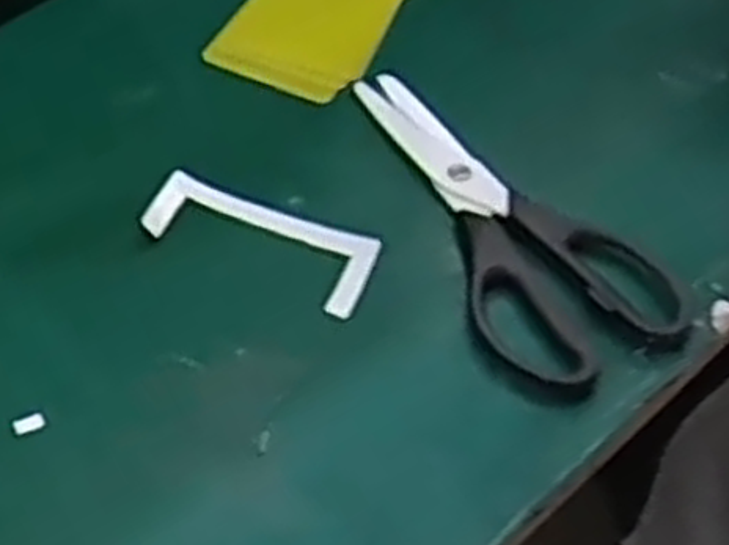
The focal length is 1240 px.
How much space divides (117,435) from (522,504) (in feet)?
0.494

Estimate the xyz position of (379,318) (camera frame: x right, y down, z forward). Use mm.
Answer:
(6, 18, 503)

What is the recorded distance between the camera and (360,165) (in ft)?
1.815

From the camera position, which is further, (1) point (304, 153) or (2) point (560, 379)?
(1) point (304, 153)

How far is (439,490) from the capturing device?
1.512 feet

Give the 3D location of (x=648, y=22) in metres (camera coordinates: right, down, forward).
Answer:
(0.150, -0.133, 0.664)

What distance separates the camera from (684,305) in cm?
51.6

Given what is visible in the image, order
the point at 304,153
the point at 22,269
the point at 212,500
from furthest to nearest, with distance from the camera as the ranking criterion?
the point at 304,153 > the point at 22,269 > the point at 212,500

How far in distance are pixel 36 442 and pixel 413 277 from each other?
0.166 m

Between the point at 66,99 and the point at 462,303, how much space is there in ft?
0.678

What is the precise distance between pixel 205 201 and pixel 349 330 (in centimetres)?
9.0

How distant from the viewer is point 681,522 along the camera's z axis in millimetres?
803

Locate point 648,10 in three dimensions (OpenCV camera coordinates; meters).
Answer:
(0.150, -0.140, 0.667)

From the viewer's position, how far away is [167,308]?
1.627 feet

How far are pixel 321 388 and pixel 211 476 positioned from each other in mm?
57

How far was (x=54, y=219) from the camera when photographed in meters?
0.508

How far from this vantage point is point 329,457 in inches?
18.28

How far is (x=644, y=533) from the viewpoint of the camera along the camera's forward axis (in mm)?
852

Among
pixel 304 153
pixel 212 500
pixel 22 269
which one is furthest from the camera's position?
pixel 304 153

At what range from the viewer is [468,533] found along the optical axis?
1.476 ft

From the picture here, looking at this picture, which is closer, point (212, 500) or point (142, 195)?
point (212, 500)

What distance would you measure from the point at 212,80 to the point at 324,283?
130mm

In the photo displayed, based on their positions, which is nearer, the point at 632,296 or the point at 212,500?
the point at 212,500
